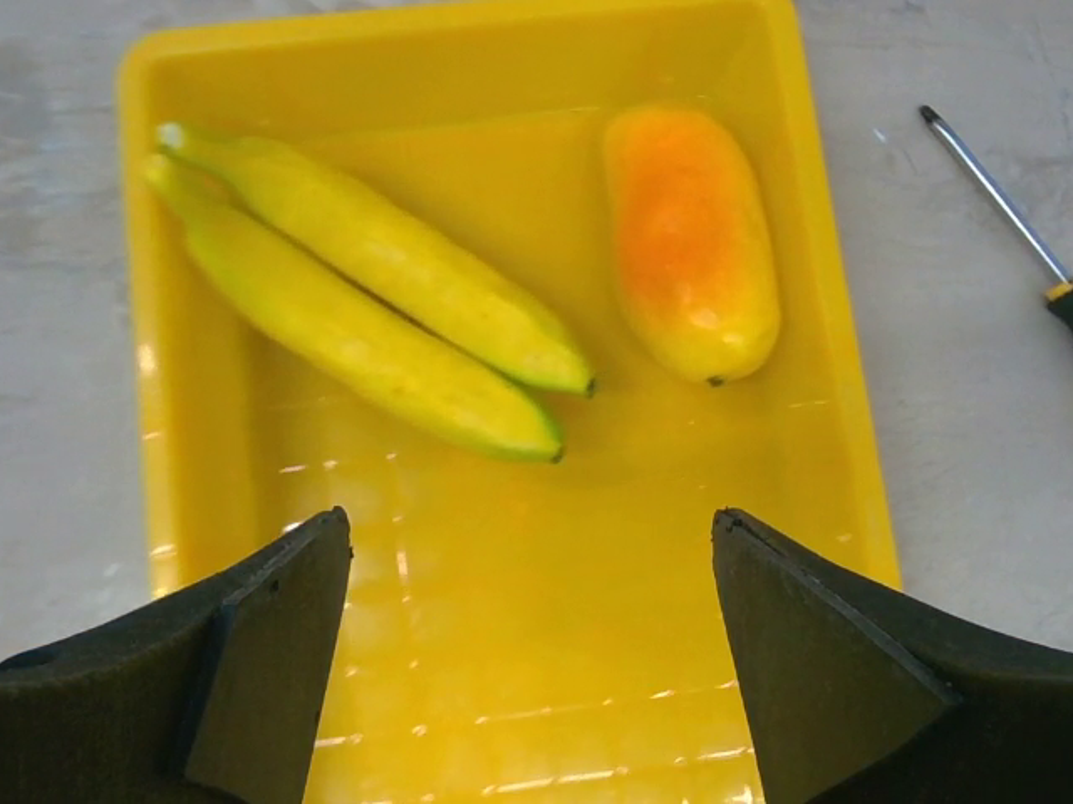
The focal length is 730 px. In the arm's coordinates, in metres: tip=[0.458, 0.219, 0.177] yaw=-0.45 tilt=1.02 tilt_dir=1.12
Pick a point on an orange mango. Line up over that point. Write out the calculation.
Orange mango: at (696, 285)
Where the gripper would land: (531, 552)
Gap right in the picture ~ 0.059 m
Gap up in the picture ~ 0.093 m
Picture right, in the arm's axes = (cos(yaw), sin(yaw)) = (cos(-0.45), sin(-0.45)) = (0.900, -0.435)
Picture up, in the arm's axes = (-sin(yaw), cos(yaw)) = (0.435, 0.900)
Move = gap right * picture right + gap up * picture up = 0.059 * (0.900, -0.435) + 0.093 * (0.435, 0.900) = (0.094, 0.058) m
New position = tip + move = (0.458, 0.219) + (0.094, 0.058) = (0.552, 0.277) m
Distance to move = sqrt(0.094**2 + 0.058**2) = 0.110 m
Lined up to begin with (within 0.02 m)? 0.110 >= 0.02, so no
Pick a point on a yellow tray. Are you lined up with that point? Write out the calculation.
Yellow tray: at (533, 682)
Where the gripper would land: (531, 552)
Gap right in the picture ~ 0.002 m
Gap up in the picture ~ -0.051 m
Picture right, in the arm's axes = (cos(yaw), sin(yaw)) = (cos(-0.45), sin(-0.45)) = (0.900, -0.435)
Picture up, in the arm's axes = (-sin(yaw), cos(yaw)) = (0.435, 0.900)
Move = gap right * picture right + gap up * picture up = 0.002 * (0.900, -0.435) + (-0.051) * (0.435, 0.900) = (-0.020, -0.047) m
New position = tip + move = (0.458, 0.219) + (-0.020, -0.047) = (0.438, 0.172) m
Distance to move = sqrt((-0.020)**2 + (-0.047)**2) = 0.051 m
Lined up (within 0.02 m)? 0.051 >= 0.02, so no
